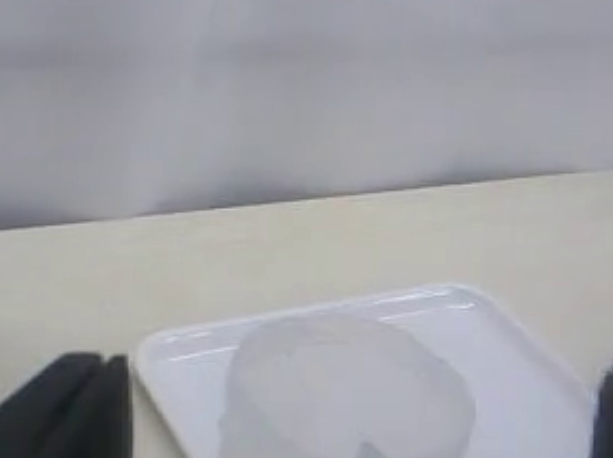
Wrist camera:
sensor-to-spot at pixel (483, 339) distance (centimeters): 70
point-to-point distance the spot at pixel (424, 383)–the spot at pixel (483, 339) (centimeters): 34
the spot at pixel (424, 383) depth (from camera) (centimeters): 37
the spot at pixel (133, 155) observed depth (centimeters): 74
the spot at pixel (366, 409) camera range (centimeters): 37
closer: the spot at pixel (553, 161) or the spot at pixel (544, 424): spot at pixel (544, 424)
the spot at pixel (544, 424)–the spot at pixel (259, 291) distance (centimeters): 20
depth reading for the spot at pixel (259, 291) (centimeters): 71
